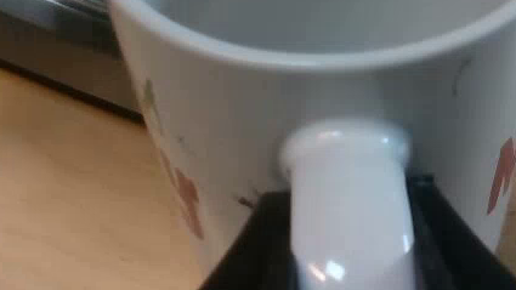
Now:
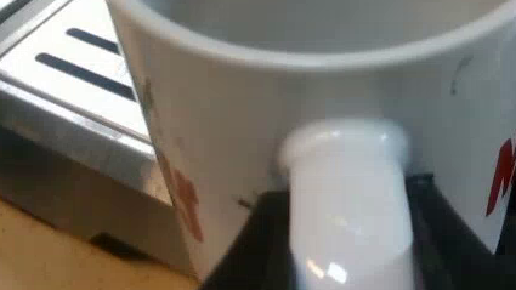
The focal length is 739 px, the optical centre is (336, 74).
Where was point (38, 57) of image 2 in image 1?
out of view
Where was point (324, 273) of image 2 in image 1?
moved
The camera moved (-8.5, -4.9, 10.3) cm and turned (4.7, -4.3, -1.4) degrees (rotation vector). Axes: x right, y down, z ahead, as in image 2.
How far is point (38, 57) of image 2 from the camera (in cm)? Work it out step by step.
Match in image 1: out of view, so can't triangulate
Depth ≈ 27.2 cm
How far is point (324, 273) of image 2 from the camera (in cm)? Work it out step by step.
Match in image 1: it moved, so can't triangulate
Depth ≈ 8.9 cm
